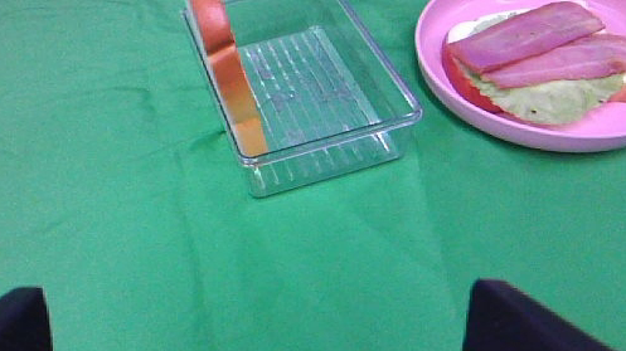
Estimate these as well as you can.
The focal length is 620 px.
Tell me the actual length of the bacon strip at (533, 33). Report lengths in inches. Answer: around 4.6 inches
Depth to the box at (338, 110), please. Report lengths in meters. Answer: Looks like 0.501 meters.
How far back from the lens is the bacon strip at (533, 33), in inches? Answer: Roughly 19.4 inches.
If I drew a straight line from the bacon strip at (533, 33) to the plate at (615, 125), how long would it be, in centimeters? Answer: Looks like 9.3 centimeters.
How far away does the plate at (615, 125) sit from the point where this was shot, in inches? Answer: About 18.3 inches from the camera.
